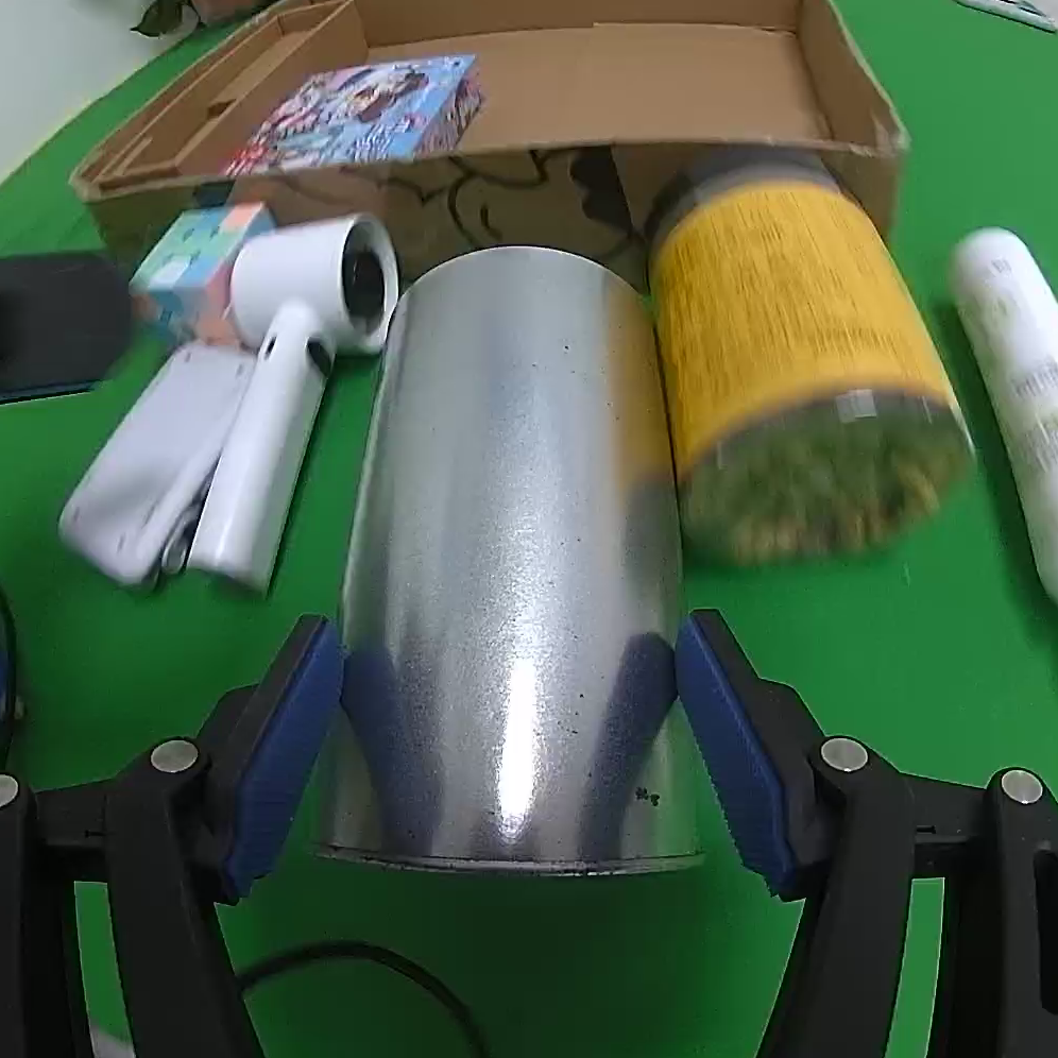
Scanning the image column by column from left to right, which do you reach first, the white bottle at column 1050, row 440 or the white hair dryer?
the white hair dryer

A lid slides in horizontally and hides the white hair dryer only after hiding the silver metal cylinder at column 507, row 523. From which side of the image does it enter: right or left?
right

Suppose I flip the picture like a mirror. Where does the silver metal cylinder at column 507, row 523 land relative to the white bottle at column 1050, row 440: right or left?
right

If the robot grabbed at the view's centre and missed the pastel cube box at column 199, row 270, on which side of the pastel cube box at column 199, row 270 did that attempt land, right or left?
right

